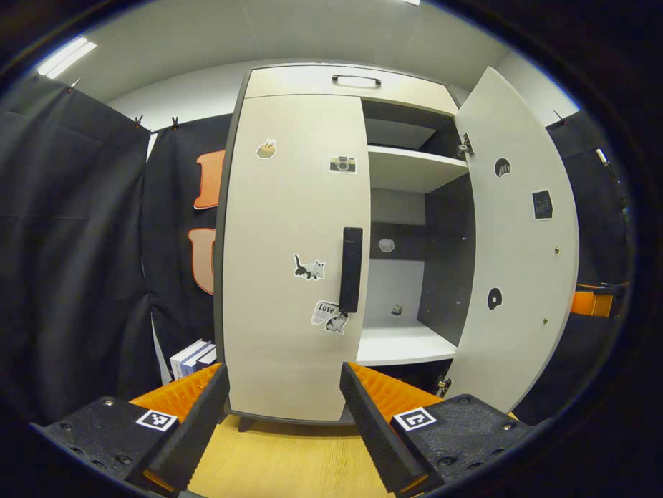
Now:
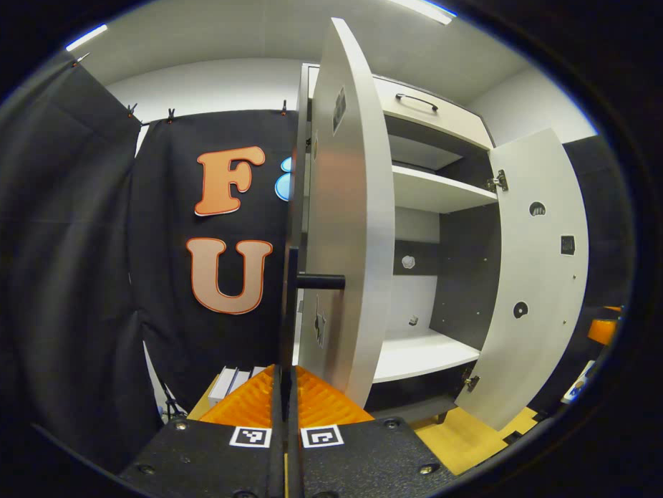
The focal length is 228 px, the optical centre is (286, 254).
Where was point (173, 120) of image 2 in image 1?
[177, 126]
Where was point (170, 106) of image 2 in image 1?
[174, 114]
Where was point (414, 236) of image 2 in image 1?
[398, 219]
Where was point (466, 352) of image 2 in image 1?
[442, 347]
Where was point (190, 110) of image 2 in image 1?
[194, 116]
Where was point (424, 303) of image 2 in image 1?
[410, 291]
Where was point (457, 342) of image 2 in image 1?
[438, 336]
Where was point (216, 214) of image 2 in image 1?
[211, 207]
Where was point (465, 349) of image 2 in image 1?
[442, 344]
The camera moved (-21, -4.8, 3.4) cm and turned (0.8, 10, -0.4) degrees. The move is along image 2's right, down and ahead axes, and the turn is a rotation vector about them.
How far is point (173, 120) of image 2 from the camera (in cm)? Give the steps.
In image 1: (177, 126)
Lens distortion: too large to triangulate
Depth by eye ≈ 86.8 cm
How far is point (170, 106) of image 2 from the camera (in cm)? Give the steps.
In image 1: (174, 114)
Lens distortion: too large to triangulate
Depth by eye ≈ 85.8 cm
